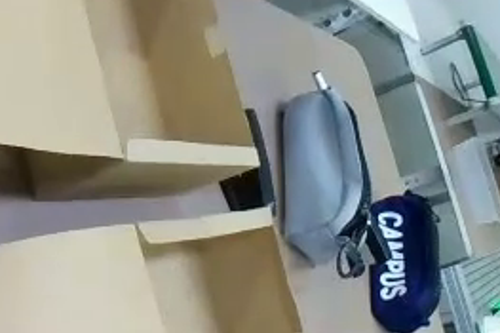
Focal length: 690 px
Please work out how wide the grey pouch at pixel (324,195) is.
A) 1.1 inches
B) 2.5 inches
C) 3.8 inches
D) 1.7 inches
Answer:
C
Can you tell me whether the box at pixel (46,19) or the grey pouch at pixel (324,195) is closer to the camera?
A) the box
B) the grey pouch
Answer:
A
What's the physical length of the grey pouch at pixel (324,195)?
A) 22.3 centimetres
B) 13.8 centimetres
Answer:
A
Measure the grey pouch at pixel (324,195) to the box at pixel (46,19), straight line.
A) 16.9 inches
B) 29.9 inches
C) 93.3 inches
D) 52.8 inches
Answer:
A
